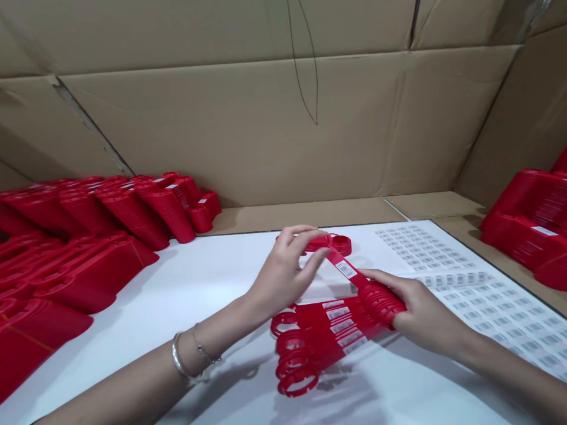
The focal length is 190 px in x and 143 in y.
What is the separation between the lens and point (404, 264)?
318mm

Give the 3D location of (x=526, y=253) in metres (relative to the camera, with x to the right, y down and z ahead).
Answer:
(0.402, 0.091, 0.264)

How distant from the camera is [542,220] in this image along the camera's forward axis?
0.26 metres

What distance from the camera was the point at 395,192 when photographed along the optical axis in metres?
0.59

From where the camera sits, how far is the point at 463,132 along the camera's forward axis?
17.48 inches

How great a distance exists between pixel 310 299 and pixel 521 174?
0.47 m

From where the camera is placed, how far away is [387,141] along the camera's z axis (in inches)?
18.67

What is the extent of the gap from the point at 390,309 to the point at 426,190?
583 mm

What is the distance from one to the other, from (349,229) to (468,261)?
23.1 centimetres

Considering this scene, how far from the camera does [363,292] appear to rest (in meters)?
0.21

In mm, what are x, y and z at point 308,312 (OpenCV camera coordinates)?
(31, 157, 225)

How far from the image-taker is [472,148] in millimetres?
466

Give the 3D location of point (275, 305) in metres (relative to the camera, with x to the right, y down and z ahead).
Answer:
(-0.007, 0.126, 0.199)

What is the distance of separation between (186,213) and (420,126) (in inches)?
25.58

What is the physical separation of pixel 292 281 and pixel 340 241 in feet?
0.60

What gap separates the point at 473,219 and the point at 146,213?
75.0cm

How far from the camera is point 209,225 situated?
53.0cm

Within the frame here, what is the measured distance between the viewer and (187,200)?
0.51m
